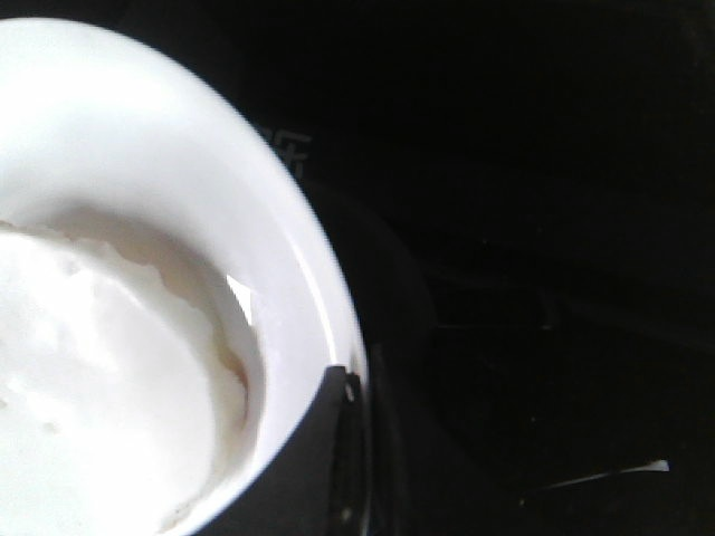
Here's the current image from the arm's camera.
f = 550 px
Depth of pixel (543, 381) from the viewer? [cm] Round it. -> About 16 centimetres
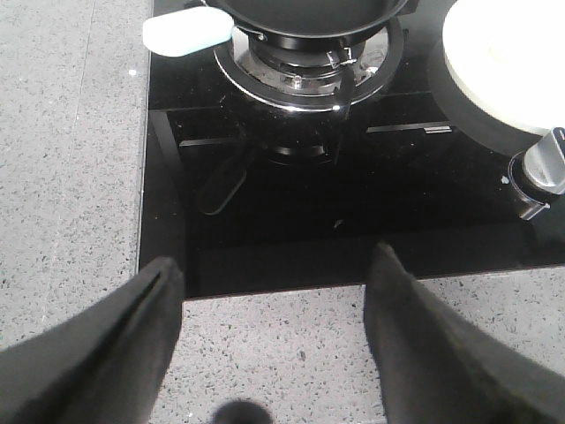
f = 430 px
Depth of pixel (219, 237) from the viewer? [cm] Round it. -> About 32 centimetres
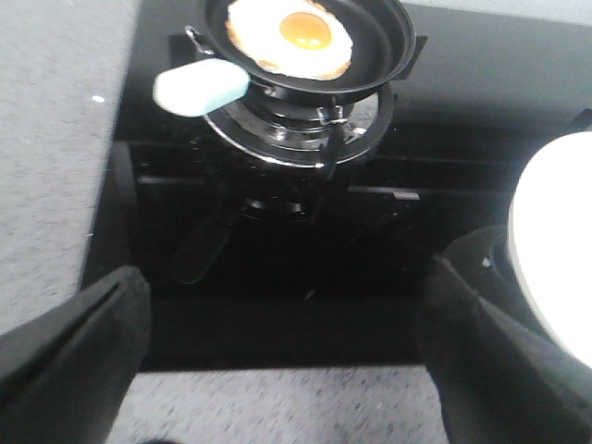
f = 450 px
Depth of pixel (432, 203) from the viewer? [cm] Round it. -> About 37 centimetres
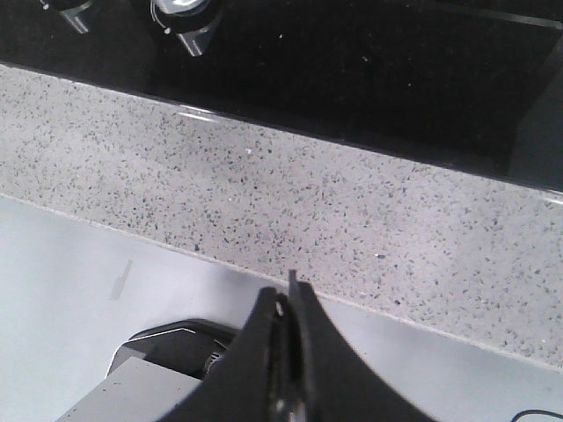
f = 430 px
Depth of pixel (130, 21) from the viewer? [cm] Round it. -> About 29 centimetres
